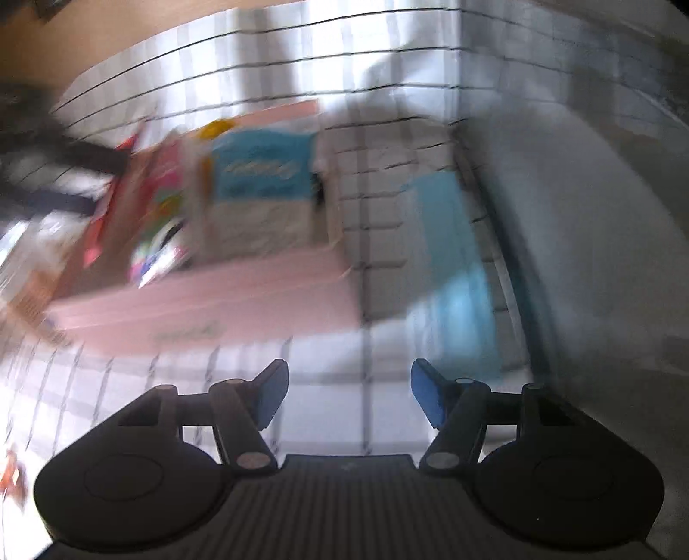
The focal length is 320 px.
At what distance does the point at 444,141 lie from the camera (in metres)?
0.298

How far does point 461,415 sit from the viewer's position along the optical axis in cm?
7.2

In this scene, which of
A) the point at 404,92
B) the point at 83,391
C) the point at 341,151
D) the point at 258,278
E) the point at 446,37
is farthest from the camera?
the point at 341,151

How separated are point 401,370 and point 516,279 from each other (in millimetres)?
96

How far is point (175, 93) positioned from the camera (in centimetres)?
27.0

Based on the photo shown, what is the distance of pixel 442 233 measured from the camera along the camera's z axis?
0.765 ft

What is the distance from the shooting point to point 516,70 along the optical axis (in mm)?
145

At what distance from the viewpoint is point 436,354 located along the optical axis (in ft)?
0.593

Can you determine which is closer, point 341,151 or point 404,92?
point 404,92

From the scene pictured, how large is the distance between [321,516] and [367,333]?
5.97 inches

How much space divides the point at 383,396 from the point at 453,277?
0.307 ft

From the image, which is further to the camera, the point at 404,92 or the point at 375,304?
the point at 404,92

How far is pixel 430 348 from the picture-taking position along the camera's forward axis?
0.603ft

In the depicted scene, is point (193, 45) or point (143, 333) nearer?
point (143, 333)

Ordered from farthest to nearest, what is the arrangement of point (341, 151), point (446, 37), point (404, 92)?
point (341, 151) > point (404, 92) > point (446, 37)

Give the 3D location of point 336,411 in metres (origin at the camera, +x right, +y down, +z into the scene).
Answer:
(-0.008, 0.064, 0.167)

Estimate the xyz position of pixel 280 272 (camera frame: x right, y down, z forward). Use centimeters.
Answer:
(-3.2, -0.9, 14.5)

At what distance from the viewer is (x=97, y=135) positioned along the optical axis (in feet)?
0.915

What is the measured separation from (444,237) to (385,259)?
49 mm

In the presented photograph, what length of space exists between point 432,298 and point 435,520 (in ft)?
0.555

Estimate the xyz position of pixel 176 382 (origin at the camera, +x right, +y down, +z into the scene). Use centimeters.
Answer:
(-11.4, 5.8, 18.2)

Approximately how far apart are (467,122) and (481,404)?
0.852 ft

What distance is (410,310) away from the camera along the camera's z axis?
200mm
